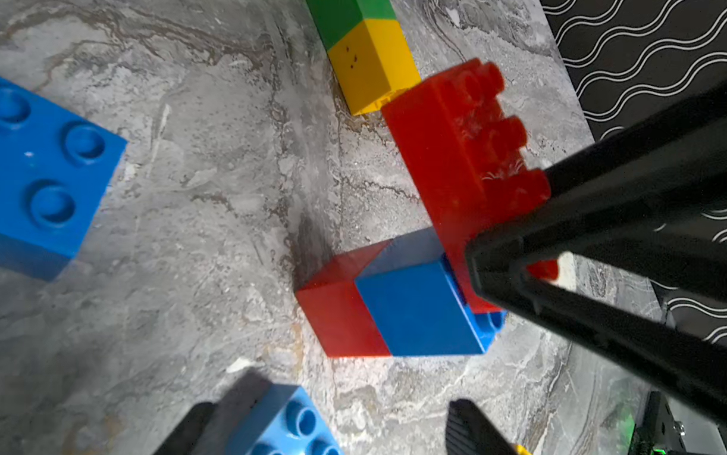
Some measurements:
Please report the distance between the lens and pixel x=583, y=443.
33.3 cm
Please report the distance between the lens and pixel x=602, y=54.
59.0 cm
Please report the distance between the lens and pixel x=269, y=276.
16.7 cm
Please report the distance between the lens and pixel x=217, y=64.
17.1 cm
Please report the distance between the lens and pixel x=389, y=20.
21.9 cm
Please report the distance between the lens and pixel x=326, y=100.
21.5 cm
